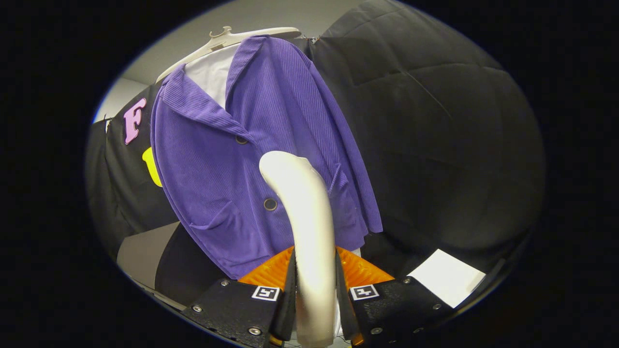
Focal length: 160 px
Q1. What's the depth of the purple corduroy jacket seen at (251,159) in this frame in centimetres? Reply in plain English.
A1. That's 23.3 centimeters.

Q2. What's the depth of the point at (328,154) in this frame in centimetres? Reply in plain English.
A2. That's 25.4 centimeters.

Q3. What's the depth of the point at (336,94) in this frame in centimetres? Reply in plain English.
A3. That's 81.2 centimeters.

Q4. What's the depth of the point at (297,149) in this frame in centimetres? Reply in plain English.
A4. That's 24.9 centimeters.

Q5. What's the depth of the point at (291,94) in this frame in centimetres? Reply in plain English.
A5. That's 21.9 centimeters.

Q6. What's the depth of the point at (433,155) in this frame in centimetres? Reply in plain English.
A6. That's 45.4 centimeters.

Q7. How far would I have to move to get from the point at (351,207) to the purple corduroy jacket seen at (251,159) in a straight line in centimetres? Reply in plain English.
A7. Roughly 20.3 centimeters.

